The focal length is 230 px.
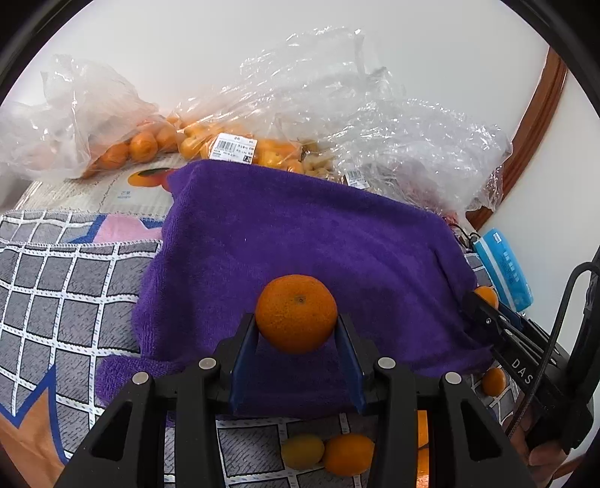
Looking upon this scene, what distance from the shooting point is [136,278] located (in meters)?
0.136

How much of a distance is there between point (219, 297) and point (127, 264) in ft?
0.260

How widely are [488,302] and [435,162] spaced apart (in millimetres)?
193

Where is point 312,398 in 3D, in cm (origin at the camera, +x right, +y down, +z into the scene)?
(0.8, 6.9, 10.1)

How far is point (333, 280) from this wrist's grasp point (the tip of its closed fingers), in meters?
0.074

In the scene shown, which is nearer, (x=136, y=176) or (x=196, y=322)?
(x=196, y=322)

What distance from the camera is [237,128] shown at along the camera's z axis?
0.241 meters

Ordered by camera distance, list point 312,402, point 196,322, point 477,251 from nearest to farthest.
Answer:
point 312,402
point 196,322
point 477,251

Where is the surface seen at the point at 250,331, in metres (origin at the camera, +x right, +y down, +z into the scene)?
(-0.020, 0.032, 0.099)

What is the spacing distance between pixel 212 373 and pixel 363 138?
0.295 metres

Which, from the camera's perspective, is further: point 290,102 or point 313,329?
point 290,102

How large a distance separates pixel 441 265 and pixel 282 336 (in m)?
0.254

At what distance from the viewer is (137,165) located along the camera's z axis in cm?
21.6

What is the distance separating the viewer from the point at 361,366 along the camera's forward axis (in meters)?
0.074

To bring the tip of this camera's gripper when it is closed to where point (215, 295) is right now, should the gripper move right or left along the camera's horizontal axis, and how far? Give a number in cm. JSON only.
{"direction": "left", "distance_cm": 5.5}

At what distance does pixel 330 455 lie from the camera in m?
0.094

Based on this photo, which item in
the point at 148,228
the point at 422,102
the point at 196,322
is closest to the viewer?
the point at 196,322

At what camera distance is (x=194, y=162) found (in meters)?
0.194

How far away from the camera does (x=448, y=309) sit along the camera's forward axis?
221mm

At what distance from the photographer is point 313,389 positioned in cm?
13.2

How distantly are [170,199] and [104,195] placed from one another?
0.080 metres

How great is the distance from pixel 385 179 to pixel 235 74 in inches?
8.95

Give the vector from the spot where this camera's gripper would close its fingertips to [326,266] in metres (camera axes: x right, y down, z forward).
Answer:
(0.027, -0.030, 0.072)

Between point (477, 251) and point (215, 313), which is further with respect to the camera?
point (477, 251)

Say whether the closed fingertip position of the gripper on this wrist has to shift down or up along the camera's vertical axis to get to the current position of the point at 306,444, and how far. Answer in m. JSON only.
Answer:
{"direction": "down", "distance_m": 0.066}

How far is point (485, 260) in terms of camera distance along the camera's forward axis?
1.003 ft

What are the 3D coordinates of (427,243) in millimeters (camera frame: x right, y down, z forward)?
(182, -25, 283)
